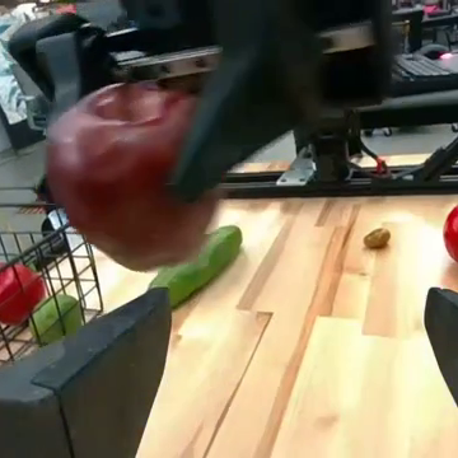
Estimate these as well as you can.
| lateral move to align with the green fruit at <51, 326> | left by 21.7 cm |
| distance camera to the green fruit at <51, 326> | 39.9 cm |
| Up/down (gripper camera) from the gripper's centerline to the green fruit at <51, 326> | down |
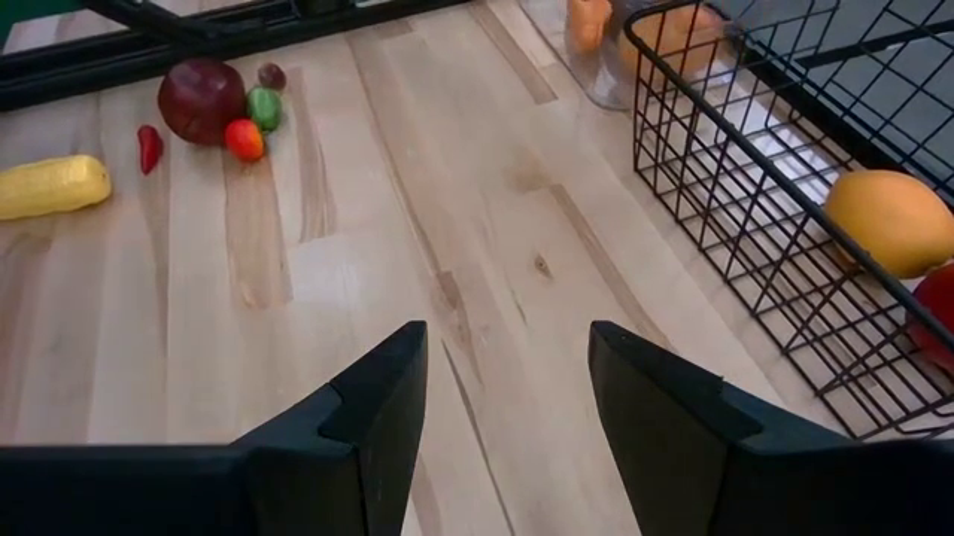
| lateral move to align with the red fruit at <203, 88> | left by 23.7 cm |
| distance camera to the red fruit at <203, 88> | 40.0 cm |
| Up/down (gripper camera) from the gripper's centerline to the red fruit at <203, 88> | up |
